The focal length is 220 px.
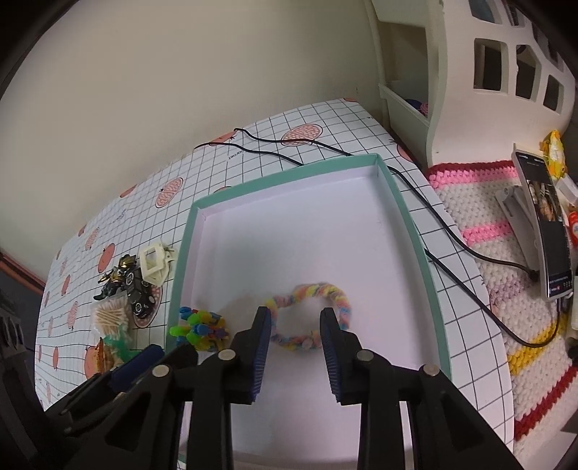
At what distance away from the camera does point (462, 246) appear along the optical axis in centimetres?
16.1

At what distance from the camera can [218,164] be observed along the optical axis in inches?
13.44

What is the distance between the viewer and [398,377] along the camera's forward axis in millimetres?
68

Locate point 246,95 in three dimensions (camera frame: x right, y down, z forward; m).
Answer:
(-0.096, -0.332, 0.371)

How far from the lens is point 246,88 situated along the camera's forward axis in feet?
1.17

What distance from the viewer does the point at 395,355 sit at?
14.3 centimetres

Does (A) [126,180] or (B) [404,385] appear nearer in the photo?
(B) [404,385]

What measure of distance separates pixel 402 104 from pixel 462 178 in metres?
0.20

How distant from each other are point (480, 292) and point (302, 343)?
16.3 cm

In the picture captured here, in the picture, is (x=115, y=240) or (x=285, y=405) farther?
(x=115, y=240)

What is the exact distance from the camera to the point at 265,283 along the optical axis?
20.4cm

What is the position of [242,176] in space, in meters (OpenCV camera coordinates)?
(-0.072, -0.112, 0.300)

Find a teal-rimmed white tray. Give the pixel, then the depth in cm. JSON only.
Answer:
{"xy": [405, 213], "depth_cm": 17.3}

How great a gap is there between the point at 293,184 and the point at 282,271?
103mm

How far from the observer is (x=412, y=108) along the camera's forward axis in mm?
268

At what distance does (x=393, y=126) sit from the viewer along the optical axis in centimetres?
40.0

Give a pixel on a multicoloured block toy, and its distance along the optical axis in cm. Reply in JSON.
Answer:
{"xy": [201, 327], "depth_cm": 15.4}

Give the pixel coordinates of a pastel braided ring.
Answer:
(311, 315)

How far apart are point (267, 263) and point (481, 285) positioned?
20.7 centimetres

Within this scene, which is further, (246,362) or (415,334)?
(415,334)
